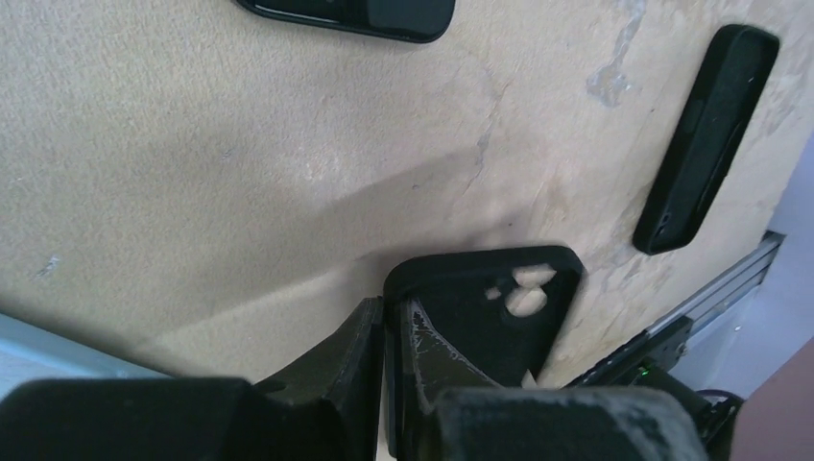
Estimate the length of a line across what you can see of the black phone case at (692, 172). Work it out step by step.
Real span ≈ 15.2 cm
Opposite edges: (660, 252), (752, 27)
Span in pixels = √((752 - 660)² + (252 - 27)²) = 243 px
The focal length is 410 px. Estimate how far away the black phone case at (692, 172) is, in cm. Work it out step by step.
Depth = focal length · real span / span in pixels = 410 · 15.2 / 243 = 25.6 cm
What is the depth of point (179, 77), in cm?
10.7
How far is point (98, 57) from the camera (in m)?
0.10
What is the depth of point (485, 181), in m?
0.19
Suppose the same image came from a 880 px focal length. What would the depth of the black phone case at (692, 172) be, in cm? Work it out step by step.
Depth = focal length · real span / span in pixels = 880 · 15.2 / 243 = 55.0 cm
